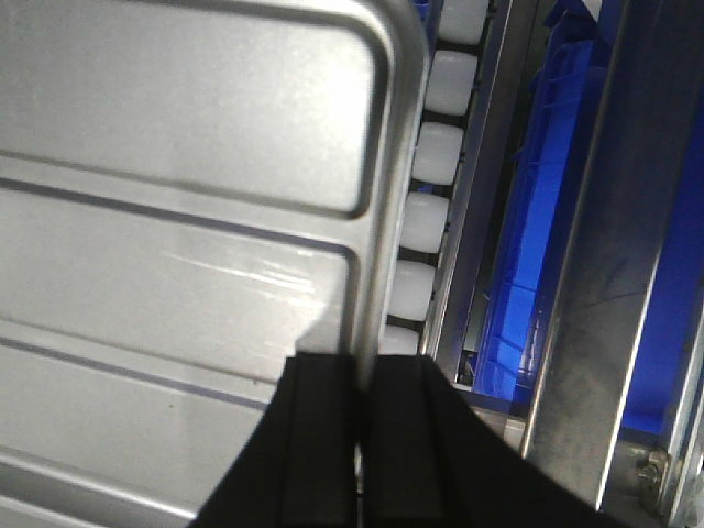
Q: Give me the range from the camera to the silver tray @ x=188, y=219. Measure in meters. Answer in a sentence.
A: In this image, the depth of the silver tray @ x=188, y=219 is roughly 0.126 m.
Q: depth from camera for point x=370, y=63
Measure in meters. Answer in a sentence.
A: The camera sees point x=370, y=63 at a depth of 0.114 m.
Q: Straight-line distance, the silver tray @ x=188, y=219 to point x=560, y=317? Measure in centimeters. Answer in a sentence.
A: As the crow flies, the silver tray @ x=188, y=219 to point x=560, y=317 is 17.1 cm.
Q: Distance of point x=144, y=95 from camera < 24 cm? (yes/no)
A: yes
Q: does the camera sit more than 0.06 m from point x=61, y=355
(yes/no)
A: yes
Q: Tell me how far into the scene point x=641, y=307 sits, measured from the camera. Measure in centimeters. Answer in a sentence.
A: Along the camera's viewing axis, point x=641, y=307 is 22.2 cm out.
